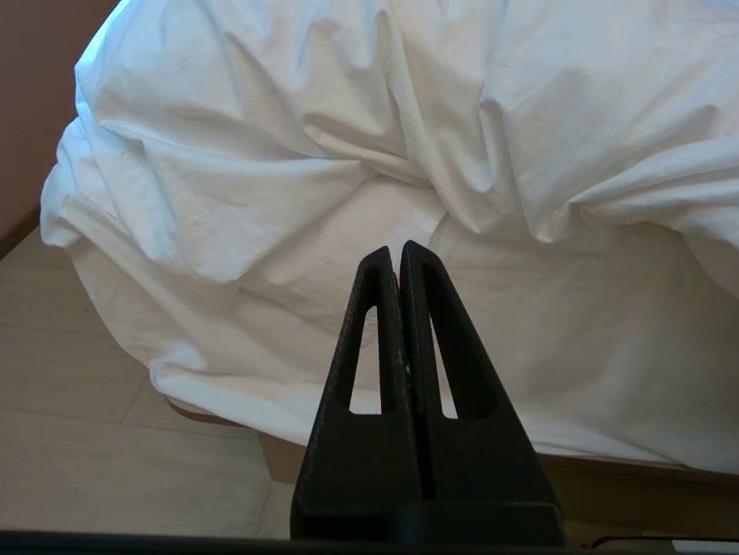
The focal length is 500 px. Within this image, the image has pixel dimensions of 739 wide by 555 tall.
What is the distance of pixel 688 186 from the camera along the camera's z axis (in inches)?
10.55

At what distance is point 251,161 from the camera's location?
1.280 ft

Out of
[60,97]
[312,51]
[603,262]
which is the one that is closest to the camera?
[312,51]

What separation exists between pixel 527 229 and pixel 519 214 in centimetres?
1.7

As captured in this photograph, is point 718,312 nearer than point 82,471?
Yes

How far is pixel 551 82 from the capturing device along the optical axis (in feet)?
0.99

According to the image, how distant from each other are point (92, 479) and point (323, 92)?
0.78 metres

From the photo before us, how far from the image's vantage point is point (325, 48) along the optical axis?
14.15 inches

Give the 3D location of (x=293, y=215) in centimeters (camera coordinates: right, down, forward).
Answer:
(-6.0, -4.8, 39.4)

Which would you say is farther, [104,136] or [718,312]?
[104,136]

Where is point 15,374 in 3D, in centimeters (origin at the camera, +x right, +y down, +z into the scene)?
(-71.1, 19.4, 97.9)

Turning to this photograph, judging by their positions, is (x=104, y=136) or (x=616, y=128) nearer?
(x=616, y=128)

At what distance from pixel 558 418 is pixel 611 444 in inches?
2.15

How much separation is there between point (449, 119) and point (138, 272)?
1.015ft

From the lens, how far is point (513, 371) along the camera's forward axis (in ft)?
1.57

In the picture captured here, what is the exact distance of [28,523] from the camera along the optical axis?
0.75 m

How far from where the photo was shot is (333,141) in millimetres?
373

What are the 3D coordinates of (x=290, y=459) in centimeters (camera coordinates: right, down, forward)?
(-11.7, 26.8, 73.7)

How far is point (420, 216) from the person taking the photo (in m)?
0.40

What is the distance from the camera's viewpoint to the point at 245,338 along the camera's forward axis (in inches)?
19.99

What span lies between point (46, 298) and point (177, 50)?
0.98m

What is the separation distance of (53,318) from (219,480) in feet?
1.94

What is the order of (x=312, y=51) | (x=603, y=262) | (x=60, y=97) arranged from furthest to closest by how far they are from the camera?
1. (x=60, y=97)
2. (x=603, y=262)
3. (x=312, y=51)
